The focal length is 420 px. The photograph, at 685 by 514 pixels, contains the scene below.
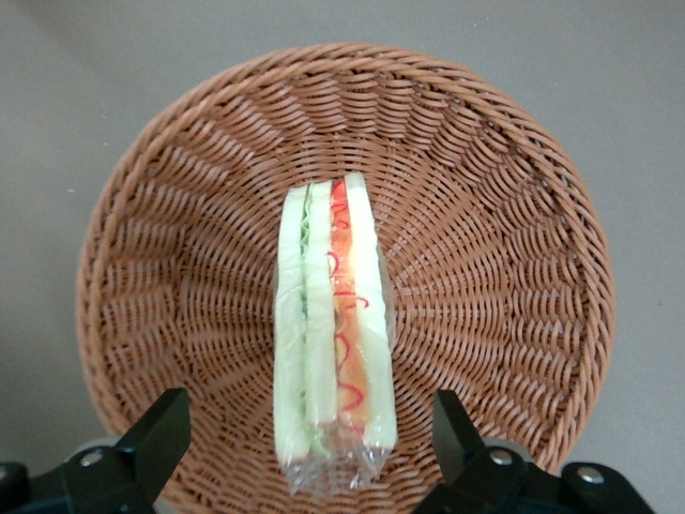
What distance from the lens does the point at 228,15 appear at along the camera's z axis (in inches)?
10.29

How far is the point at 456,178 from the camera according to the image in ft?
0.849

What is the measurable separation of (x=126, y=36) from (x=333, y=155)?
15.1 centimetres

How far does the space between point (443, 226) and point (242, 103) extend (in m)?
0.138

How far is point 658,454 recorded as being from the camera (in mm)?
294

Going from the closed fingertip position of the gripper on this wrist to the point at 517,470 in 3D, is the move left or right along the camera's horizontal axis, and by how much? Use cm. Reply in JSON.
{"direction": "right", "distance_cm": 5.3}

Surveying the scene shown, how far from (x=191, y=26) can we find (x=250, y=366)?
0.724 feet

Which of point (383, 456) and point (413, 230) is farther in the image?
point (413, 230)

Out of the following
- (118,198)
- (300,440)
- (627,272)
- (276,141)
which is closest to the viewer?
(300,440)

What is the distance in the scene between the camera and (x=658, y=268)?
0.925 ft

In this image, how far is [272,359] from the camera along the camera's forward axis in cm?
26.7

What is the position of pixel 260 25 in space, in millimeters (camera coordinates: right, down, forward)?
(-54, -151, 262)

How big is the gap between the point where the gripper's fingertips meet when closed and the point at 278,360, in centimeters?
2.2

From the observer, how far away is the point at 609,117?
0.272 meters

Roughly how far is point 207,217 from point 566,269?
0.216 m

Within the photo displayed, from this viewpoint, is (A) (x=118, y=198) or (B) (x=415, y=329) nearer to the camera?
(A) (x=118, y=198)

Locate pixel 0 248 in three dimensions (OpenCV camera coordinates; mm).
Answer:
(-228, -9, 272)

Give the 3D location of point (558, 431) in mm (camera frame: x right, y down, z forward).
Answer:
(117, 93, 227)

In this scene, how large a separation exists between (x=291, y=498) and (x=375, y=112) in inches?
9.50

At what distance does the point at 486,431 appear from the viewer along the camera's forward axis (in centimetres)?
25.8

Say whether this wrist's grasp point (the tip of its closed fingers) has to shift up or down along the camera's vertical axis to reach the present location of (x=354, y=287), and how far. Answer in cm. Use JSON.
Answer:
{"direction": "up", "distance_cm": 4.1}

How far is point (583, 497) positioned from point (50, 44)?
0.348 m

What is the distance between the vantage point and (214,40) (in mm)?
263

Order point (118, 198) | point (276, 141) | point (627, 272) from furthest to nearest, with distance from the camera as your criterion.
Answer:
1. point (627, 272)
2. point (276, 141)
3. point (118, 198)

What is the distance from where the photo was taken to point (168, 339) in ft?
0.864

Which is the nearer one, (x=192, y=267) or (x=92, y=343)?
(x=92, y=343)

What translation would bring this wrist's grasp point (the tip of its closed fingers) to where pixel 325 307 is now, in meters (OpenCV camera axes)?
(0.004, -0.033, 0.015)
